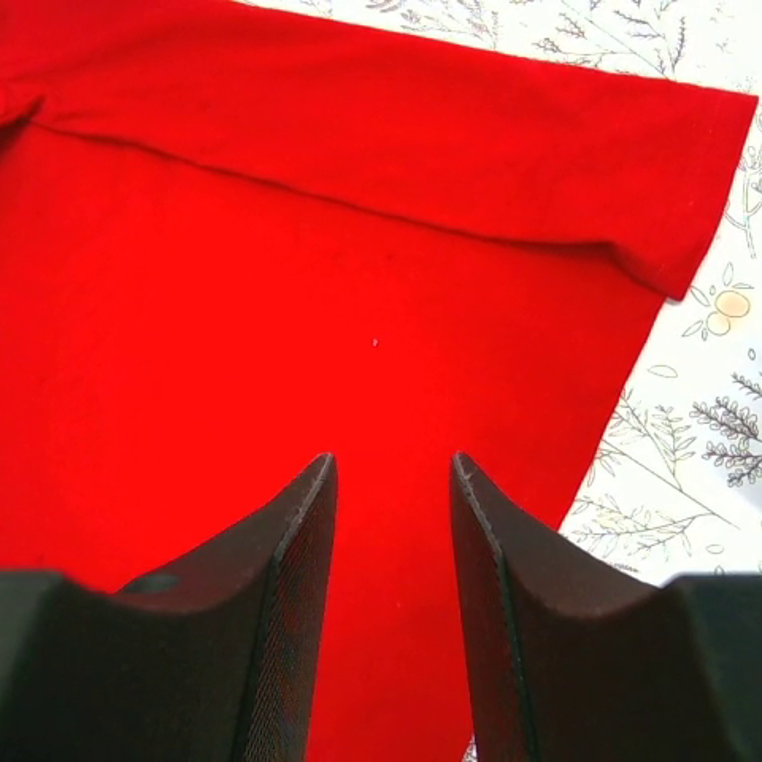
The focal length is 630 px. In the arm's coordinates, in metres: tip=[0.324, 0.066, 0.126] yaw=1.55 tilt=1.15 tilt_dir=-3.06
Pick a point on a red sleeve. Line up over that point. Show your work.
Red sleeve: at (483, 143)
Going straight down, the gripper lands at: (458, 506)
Error right in the picture ≈ 0.018 m
Error up in the picture ≈ 0.162 m
Picture right, in the arm's axes = (cos(yaw), sin(yaw)) = (cos(1.55), sin(1.55)) = (0.021, 1.000)
Picture up, in the arm's axes = (-sin(yaw), cos(yaw)) = (-1.000, 0.021)
Move = error right · picture right + error up · picture up = 0.018 · (0.021, 1.000) + 0.162 · (-1.000, 0.021) = (-0.162, 0.021) m
New position = tip + move = (0.324, 0.066) + (-0.162, 0.021) = (0.162, 0.087) m
Distance to move = √((-0.162)² + 0.021²) = 0.163 m
Lined up to begin with (within 0.02 m)? 0.163 ≥ 0.02, so no
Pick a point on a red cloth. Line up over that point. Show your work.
Red cloth: at (250, 242)
Going straight down, the gripper lands at: (458, 506)
Error right in the picture ≈ -0.100 m
Error up in the picture ≈ 0.130 m
Picture right, in the arm's axes = (cos(yaw), sin(yaw)) = (cos(1.55), sin(1.55)) = (0.021, 1.000)
Picture up, in the arm's axes = (-sin(yaw), cos(yaw)) = (-1.000, 0.021)
Move = error right · picture right + error up · picture up = -0.100 · (0.021, 1.000) + 0.130 · (-1.000, 0.021) = (-0.132, -0.097) m
New position = tip + move = (0.324, 0.066) + (-0.132, -0.097) = (0.192, -0.031) m
Distance to move = √((-0.132)² + (-0.097)²) = 0.164 m
Lined up to begin with (within 0.02 m)? 0.164 ≥ 0.02, so no
